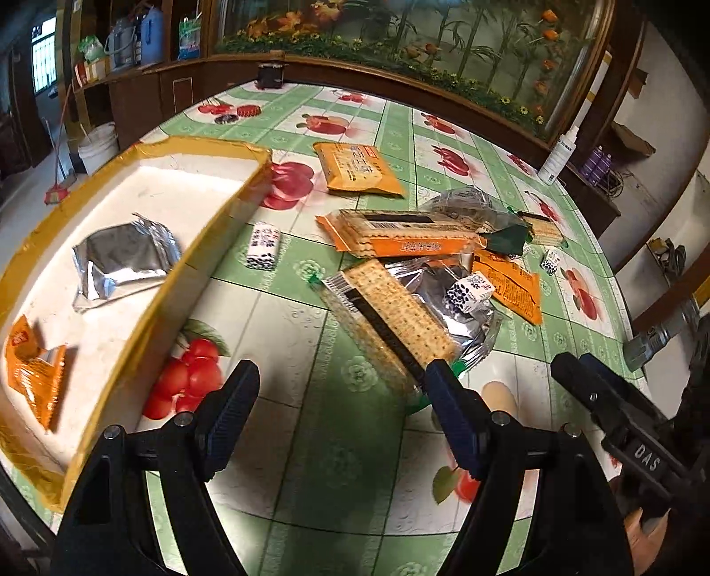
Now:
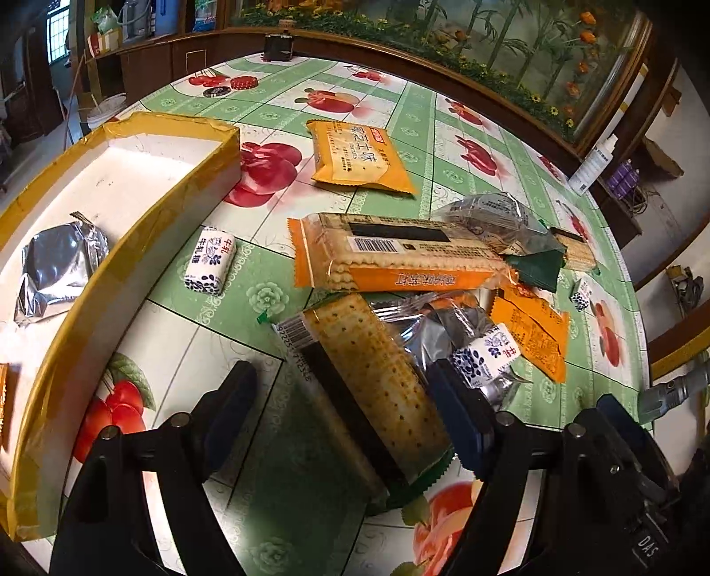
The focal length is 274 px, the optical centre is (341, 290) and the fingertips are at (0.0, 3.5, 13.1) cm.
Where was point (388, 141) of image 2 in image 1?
[379, 156]
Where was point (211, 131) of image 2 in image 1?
[248, 152]
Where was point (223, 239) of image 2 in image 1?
[273, 229]
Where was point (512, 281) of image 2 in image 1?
[482, 245]
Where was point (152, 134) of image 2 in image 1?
[188, 154]
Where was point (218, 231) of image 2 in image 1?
[267, 225]
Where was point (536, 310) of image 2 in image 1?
[507, 269]
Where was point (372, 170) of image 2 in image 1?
[370, 179]
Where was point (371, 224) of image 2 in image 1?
[378, 215]
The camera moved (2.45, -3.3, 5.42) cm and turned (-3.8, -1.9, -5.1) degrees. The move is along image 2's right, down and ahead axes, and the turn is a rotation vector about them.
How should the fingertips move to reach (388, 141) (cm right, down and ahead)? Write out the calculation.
Match in image 1: (379, 156)
Lens distortion: large, but it has little effect on this depth
With the camera's turn undone = (379, 156) rotated by (3.8, 1.9, 5.1) degrees = (403, 136)
Disparity in x = 403 - 388 = 15 px
Pixels from centre = 403 - 341 = 62 px
Depth = (focal length * move right - pixels from centre * move ahead) / disparity = (274 * 2.45 - 62 * 5.42) / 15 = (671.3 - 336.04) / 15 = 335.26 / 15 = 22.4 cm
Right of the camera ~ 4.3 cm
Down from the camera ~ -13.8 cm
From the fingertips = (right, down, depth) - fingertips = (4.3, -13.8, 22.4) - (0.0, 3.5, 13.1) = (4.3, -17.3, 9.3) cm
Would closing now pinch that exact spot? no
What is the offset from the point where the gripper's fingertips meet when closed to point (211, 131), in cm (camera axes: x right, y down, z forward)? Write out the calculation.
Match in image 1: (248, 152)
Lens distortion: too large to triangulate
Depth by eye ~ 14.6 cm
Right of the camera ~ -8.7 cm
Down from the camera ~ -10.7 cm
From the fingertips = (right, down, depth) - fingertips = (-8.7, -10.7, 14.6) - (0.0, 3.5, 13.1) = (-8.7, -14.2, 1.5) cm
Would closing now pinch that exact spot? no
